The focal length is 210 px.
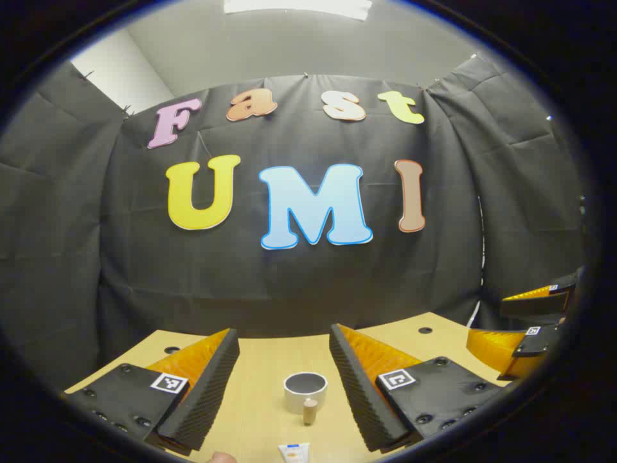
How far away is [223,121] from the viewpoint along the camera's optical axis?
648 mm

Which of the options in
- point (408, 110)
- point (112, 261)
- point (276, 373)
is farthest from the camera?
point (408, 110)

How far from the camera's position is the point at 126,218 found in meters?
0.564

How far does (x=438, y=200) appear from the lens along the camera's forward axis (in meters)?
0.690

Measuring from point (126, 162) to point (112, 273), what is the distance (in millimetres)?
548

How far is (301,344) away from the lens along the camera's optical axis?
59.0cm

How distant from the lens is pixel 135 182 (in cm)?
57.9

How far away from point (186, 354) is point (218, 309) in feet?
2.055

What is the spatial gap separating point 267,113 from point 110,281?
101.9cm

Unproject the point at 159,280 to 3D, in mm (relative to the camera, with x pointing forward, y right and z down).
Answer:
(578, -532, 198)

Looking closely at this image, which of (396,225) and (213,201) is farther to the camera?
(396,225)

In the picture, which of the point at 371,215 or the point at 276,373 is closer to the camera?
the point at 276,373

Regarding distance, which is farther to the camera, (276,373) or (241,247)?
(241,247)

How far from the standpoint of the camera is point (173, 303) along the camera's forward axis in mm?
582

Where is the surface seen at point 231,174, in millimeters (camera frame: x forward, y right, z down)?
(639, -255, -223)

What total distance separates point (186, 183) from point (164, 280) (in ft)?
1.333

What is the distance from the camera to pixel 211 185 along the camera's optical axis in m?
0.630

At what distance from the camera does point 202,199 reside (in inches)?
24.48

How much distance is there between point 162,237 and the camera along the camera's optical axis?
59.1 centimetres

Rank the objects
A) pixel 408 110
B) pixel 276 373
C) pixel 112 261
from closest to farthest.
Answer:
1. pixel 276 373
2. pixel 112 261
3. pixel 408 110

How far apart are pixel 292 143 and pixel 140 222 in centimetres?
65.7

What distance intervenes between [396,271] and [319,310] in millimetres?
333

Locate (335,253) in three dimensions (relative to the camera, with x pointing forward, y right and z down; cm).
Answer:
(68.9, 9.4, 8.4)
